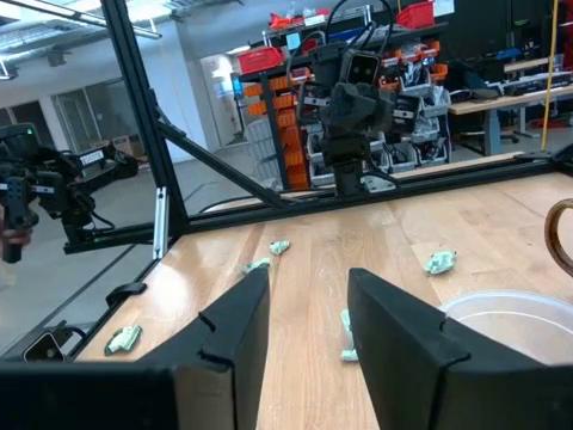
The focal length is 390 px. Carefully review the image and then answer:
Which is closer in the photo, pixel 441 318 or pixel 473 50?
pixel 441 318

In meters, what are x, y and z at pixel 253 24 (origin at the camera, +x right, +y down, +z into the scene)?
(-0.439, -2.514, 5.057)

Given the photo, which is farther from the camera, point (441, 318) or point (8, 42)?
point (8, 42)

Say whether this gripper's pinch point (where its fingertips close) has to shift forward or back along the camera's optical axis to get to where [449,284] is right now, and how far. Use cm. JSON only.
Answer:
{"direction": "forward", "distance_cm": 32.0}

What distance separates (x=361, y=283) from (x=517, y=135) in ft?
15.176

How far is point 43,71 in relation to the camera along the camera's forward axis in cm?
500.1

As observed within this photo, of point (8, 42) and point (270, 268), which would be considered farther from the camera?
point (8, 42)

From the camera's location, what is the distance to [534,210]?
56.6 centimetres

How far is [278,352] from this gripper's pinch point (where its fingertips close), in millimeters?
291

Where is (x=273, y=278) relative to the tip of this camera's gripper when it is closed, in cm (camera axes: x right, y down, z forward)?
(-2.4, 6.9, 42.1)

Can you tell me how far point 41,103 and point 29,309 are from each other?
3.453 m

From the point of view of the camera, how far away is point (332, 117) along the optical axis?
1.787 ft

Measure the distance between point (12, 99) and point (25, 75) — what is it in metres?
0.367

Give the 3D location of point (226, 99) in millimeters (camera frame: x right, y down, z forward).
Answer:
(-859, -1630, 5415)

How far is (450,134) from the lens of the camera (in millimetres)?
2974

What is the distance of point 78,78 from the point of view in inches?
199.57

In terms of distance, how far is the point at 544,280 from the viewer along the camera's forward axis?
401 millimetres

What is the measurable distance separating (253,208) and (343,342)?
512 mm

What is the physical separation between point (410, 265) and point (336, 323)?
0.466 ft

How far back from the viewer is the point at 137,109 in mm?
754

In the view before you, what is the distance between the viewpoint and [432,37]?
3095 millimetres

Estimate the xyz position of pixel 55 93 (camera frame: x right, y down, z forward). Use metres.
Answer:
(-3.130, -1.640, 5.049)

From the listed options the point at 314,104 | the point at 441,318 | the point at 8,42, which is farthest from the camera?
the point at 8,42

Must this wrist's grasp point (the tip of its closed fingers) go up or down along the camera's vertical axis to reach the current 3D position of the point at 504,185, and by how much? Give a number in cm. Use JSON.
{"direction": "up", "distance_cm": 7.1}

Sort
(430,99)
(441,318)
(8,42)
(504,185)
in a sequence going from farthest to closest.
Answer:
(8,42)
(430,99)
(504,185)
(441,318)

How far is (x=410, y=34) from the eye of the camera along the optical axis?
295.1 centimetres

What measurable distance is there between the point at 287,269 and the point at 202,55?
533.7cm
